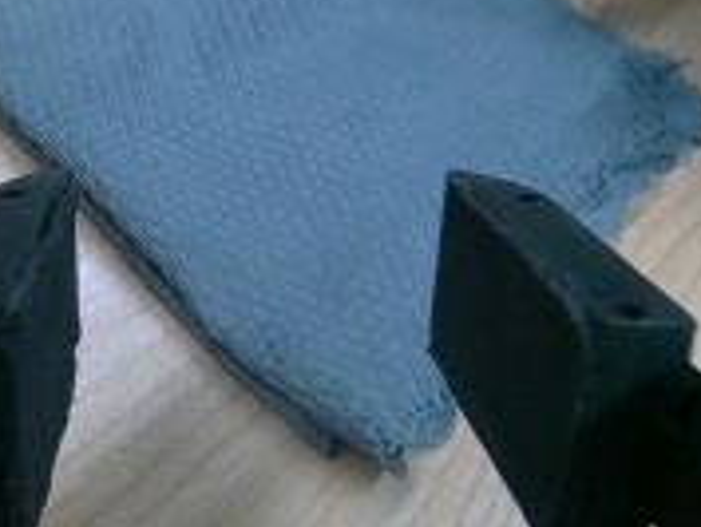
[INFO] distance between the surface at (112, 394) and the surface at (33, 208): 50 millimeters
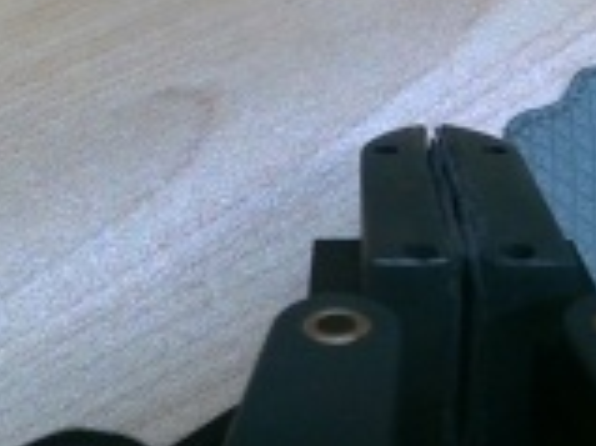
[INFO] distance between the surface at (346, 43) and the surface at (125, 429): 63 millimeters
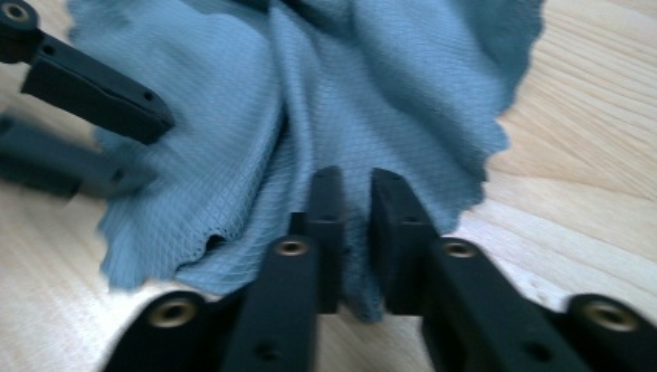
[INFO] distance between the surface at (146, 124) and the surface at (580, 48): 179 millimeters
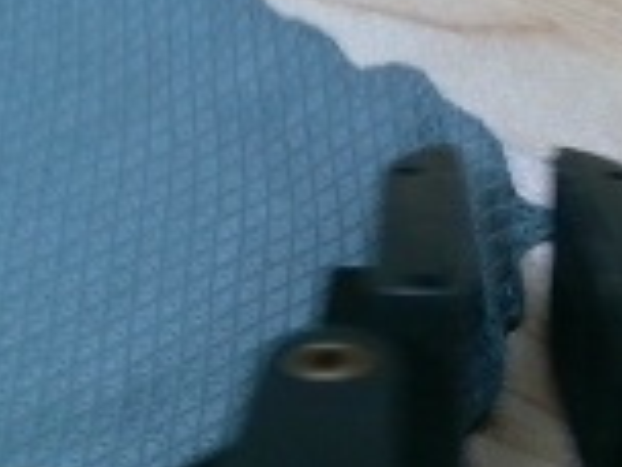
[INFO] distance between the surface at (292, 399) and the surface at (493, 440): 46 millimeters
